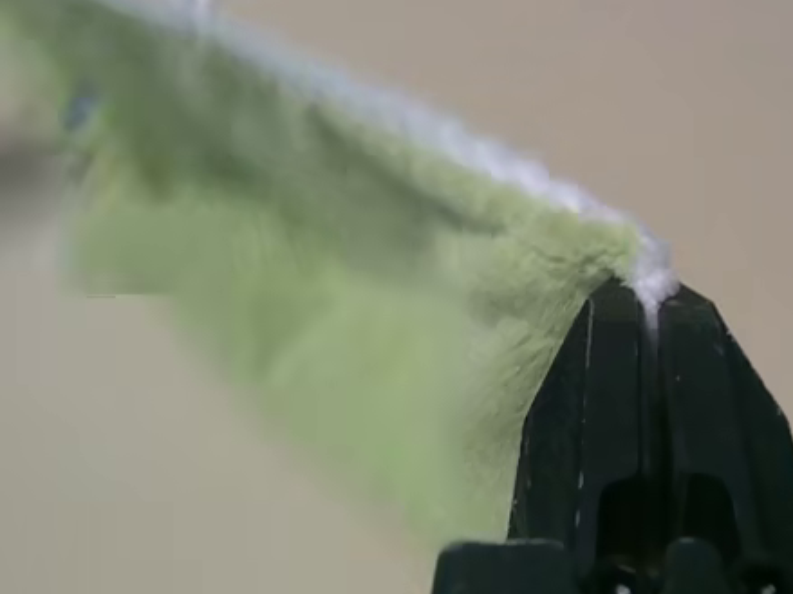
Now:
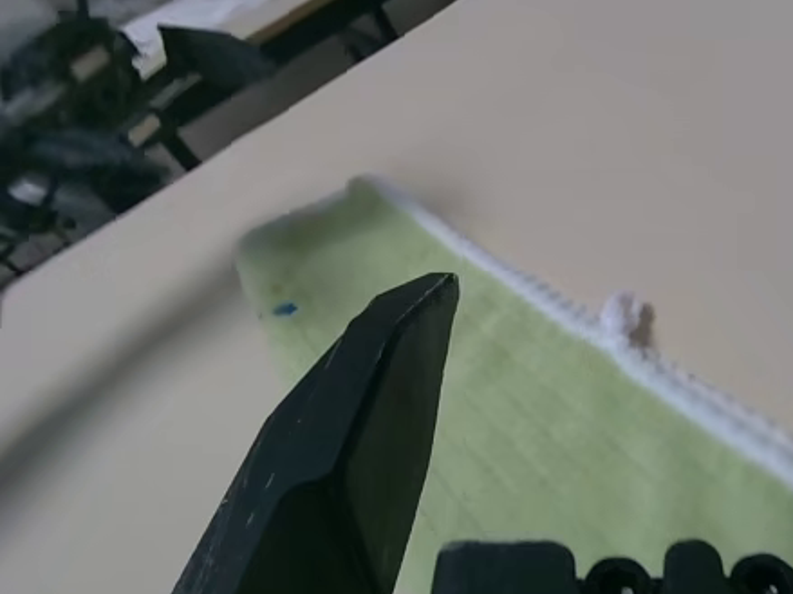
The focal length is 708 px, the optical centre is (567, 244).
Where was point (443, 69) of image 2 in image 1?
out of view
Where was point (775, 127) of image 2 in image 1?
[555, 143]
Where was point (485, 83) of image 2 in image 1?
[271, 28]
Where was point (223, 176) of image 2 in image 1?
out of view
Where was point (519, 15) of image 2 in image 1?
out of view
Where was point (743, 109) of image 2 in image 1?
[529, 119]
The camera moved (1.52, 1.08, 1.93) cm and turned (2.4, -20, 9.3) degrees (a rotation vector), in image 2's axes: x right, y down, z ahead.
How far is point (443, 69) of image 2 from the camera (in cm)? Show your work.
Same point in image 1: out of view, so can't triangulate
Estimated depth ~ 61.8 cm
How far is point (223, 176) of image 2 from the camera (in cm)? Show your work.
Same point in image 1: out of view, so can't triangulate
Estimated depth ~ 60.6 cm
